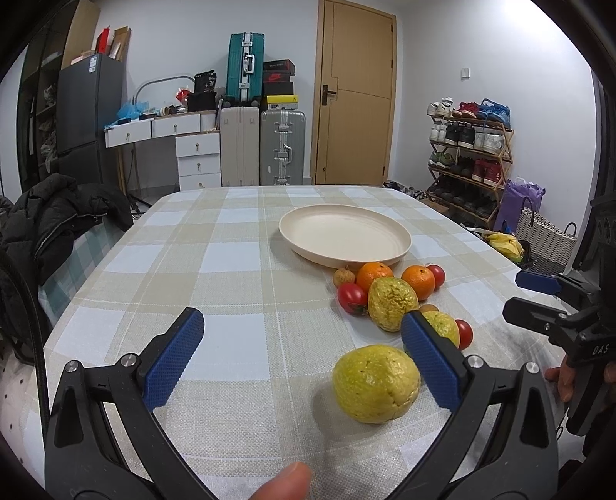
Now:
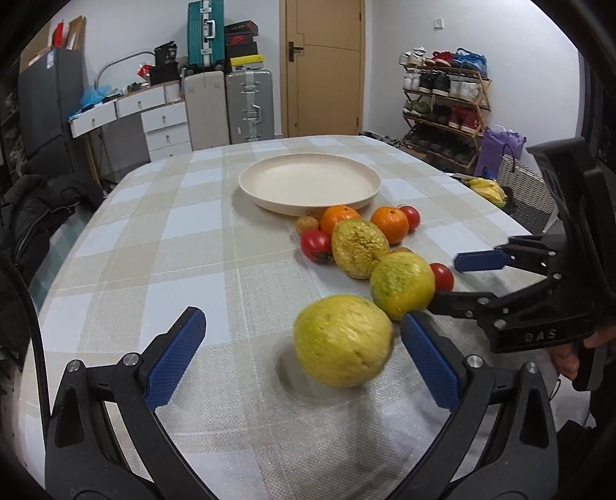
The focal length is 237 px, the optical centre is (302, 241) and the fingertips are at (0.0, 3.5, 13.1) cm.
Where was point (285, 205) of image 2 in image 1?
[323, 257]
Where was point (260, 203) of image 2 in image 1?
[298, 251]
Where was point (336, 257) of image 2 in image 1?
[371, 311]
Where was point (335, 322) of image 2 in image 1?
[373, 366]
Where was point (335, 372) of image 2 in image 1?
[370, 408]
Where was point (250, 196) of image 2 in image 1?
[289, 243]
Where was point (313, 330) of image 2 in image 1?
[354, 373]
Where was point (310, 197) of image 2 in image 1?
[347, 250]
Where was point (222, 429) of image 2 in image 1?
[257, 456]
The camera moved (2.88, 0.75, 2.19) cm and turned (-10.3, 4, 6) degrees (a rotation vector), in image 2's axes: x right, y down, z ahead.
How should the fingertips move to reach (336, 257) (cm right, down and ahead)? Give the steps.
In image 1: (371, 311)
Lens distortion: too large to triangulate
Estimated depth ≈ 22.9 cm
Right of the camera = (x - centre x) × depth / focal length = (336 - 302) × 22.9 / 237 = 3.3 cm
Down from the camera = (y - centre y) × depth / focal length = (257 - 241) × 22.9 / 237 = 1.5 cm
Offset = (right, down, depth) - fingertips = (3.3, 1.5, 22.9) - (0.0, 3.5, 13.1) = (3.3, -2.0, 9.8) cm
Would the fingertips close on that exact spot? no
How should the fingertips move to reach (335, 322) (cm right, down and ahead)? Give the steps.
In image 1: (373, 366)
Lens distortion: too large to triangulate
Estimated depth ≈ 12.5 cm
Right of the camera ≈ 1.8 cm
Down from the camera ≈ 4.5 cm
Offset = (right, down, depth) - fingertips = (1.8, 4.5, 12.5) - (0.0, 3.5, 13.1) = (1.8, 1.0, -0.6) cm
Would the fingertips close on that exact spot? yes
